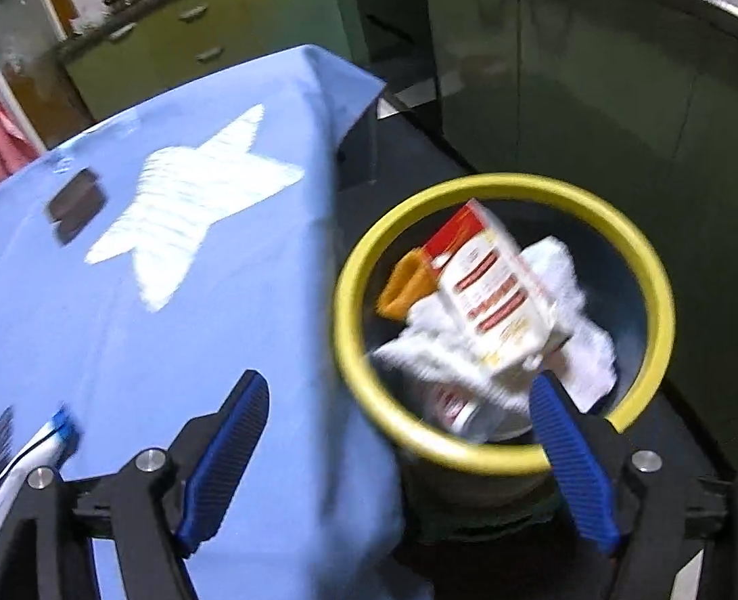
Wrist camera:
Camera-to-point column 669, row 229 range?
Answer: 22.4 in
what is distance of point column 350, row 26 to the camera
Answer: 62.6 in
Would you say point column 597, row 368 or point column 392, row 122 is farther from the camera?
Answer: Point column 392, row 122
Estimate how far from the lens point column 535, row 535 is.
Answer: 27.4 in
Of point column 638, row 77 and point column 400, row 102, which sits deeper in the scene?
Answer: Point column 400, row 102
